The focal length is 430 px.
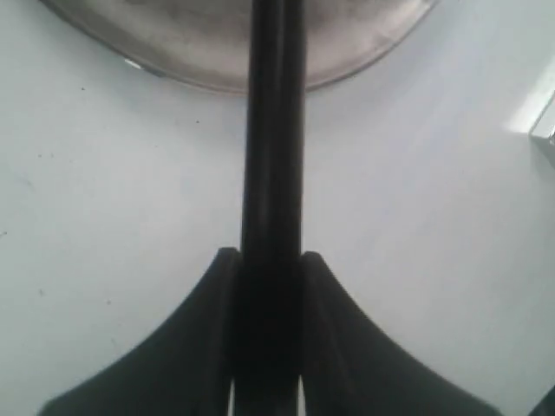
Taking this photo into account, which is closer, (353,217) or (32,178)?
(32,178)

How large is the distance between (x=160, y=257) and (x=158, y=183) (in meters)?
0.039

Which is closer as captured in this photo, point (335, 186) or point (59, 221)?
point (59, 221)

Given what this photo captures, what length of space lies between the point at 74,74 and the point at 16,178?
0.050 meters

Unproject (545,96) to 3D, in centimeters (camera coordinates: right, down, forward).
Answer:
(20.8, -7.2, 33.4)

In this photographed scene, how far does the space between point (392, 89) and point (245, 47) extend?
0.339ft

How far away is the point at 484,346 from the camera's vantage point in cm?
36.9

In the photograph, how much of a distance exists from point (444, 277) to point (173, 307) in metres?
0.206

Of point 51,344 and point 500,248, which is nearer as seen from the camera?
point 51,344

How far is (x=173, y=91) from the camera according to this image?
20.3 centimetres

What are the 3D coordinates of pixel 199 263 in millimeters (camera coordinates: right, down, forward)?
(-41, 40, 230)

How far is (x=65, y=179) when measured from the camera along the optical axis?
19.1 centimetres

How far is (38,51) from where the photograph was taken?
6.89 inches

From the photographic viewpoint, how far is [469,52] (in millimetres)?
289

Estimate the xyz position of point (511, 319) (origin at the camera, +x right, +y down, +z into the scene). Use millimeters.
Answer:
(204, 113, 377)

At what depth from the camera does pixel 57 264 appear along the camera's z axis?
0.198 meters

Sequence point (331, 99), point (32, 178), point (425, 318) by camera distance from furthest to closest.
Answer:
point (425, 318) > point (331, 99) > point (32, 178)

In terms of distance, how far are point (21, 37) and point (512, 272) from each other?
1.248 ft

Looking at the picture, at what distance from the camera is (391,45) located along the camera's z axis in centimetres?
24.6

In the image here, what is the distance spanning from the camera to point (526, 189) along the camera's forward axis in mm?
350

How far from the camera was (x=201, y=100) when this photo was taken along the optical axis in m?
0.210

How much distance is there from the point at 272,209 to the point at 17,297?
15.2cm

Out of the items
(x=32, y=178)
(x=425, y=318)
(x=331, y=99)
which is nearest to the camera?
(x=32, y=178)
